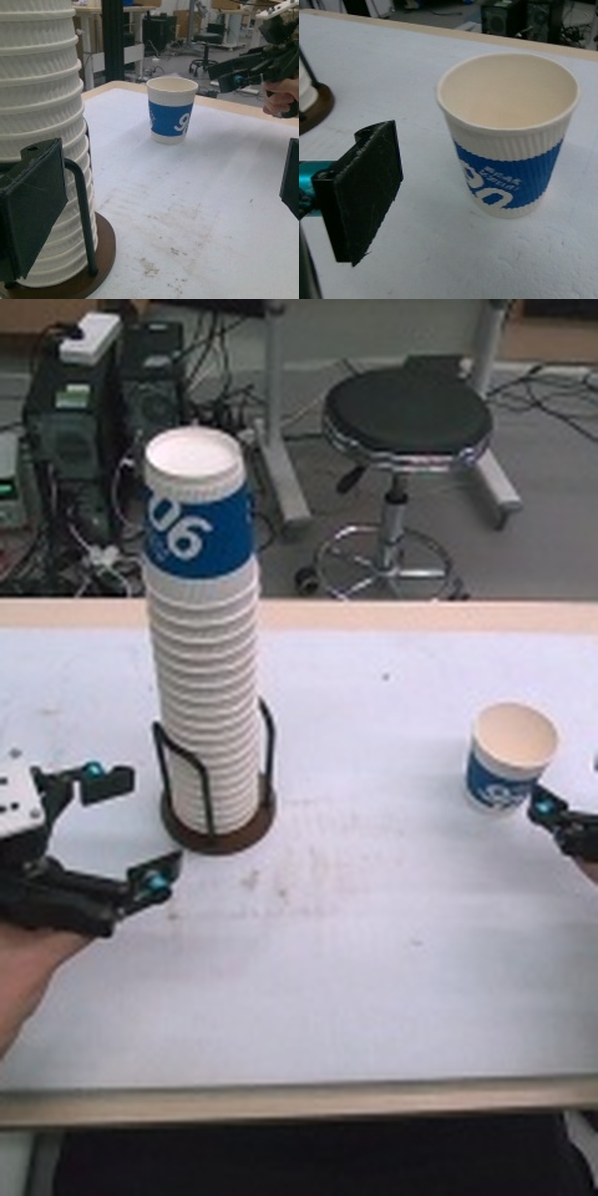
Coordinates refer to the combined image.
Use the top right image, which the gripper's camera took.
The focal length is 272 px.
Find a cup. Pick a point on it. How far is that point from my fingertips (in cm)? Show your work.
Where the fingertips would meet: pixel (507, 164), depth: about 11.2 cm
Cup: pixel (508, 131), depth: about 12.3 cm
Ahead = object depth - fingertip depth = 12.3 - 11.2 = 1.1 cm
Right of the fingertips: about 0.2 cm
Down from the fingertips: about -1.5 cm
Distance = sqrt(ahead^2 + right^2 + down^2) = sqrt(1.1^2 + 0.2^2 + (-1.5)^2) = 1.9 cm
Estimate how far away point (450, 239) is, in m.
0.18
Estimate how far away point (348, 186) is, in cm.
6.8
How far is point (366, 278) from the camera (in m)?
0.17
